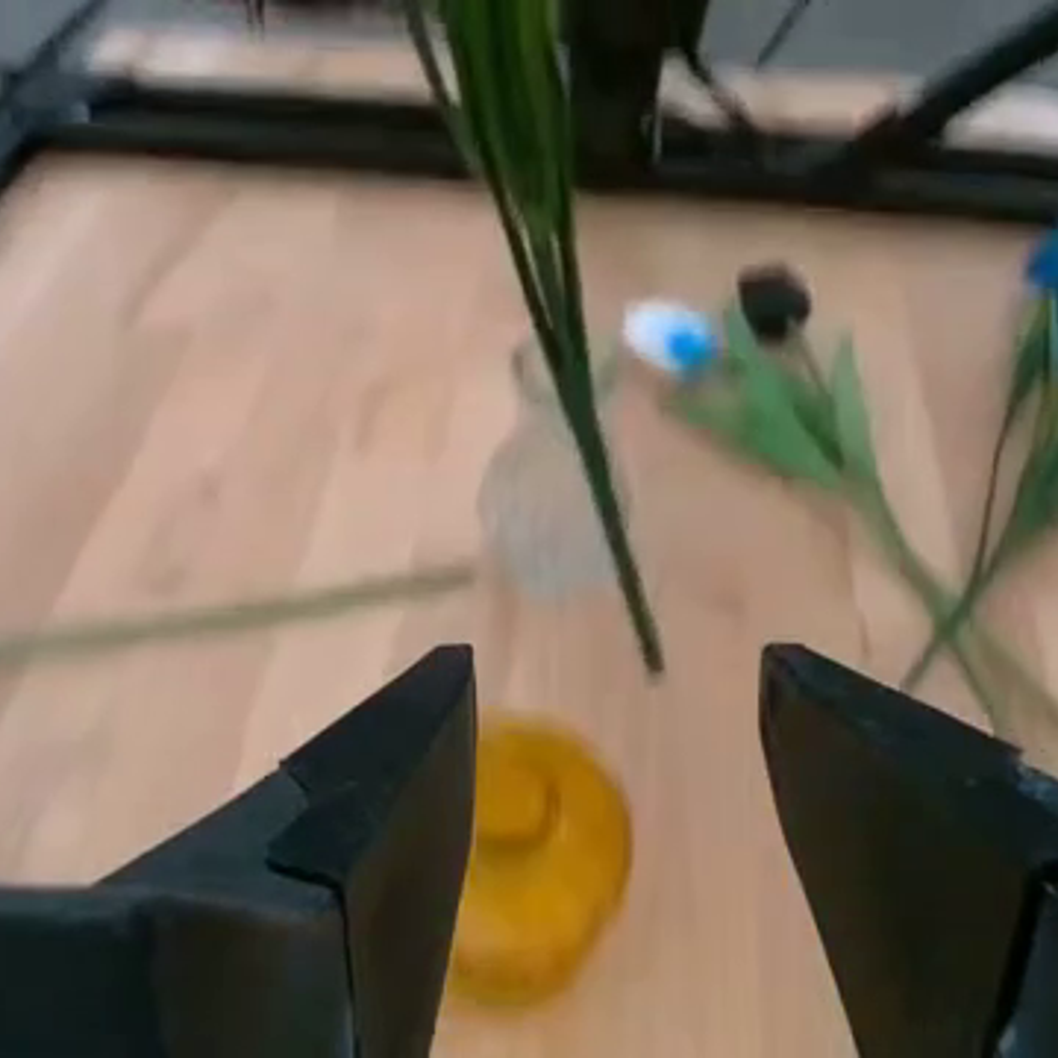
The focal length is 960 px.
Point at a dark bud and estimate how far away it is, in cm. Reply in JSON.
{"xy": [774, 298], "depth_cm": 48.7}
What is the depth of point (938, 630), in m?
0.387
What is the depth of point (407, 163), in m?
0.593
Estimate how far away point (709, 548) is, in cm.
41.7
